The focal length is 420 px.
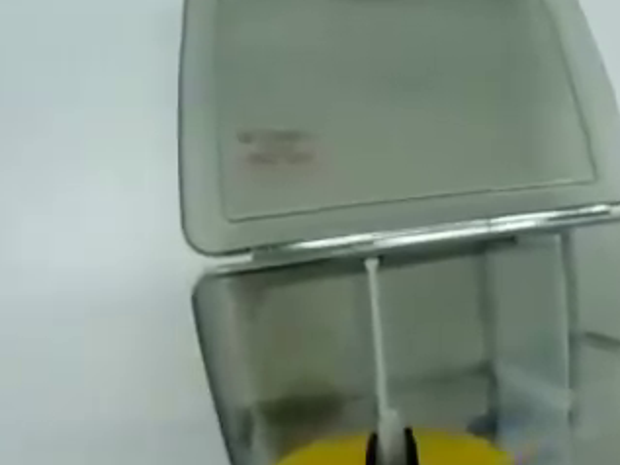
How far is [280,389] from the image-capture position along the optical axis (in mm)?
156

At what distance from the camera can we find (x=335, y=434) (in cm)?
15.6

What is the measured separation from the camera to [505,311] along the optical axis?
16.2 centimetres

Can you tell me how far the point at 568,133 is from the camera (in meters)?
0.144

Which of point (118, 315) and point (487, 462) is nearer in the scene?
point (487, 462)

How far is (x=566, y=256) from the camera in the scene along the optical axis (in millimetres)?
162

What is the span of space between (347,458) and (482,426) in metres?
0.103

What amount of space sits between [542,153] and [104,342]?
193 mm

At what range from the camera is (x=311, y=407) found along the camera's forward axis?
0.512 feet

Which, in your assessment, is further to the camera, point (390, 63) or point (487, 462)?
point (390, 63)

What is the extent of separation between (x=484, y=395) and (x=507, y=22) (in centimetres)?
16.5

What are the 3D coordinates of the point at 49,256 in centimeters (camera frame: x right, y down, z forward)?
(-11.2, 0.9, 15.2)

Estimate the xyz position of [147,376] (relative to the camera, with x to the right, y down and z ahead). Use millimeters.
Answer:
(-68, 56, 153)

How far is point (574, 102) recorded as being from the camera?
14.4 cm

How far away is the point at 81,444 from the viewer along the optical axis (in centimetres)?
15.0

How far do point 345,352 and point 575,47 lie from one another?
0.165 meters

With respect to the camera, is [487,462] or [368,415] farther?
[368,415]

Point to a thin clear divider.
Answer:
(374, 342)
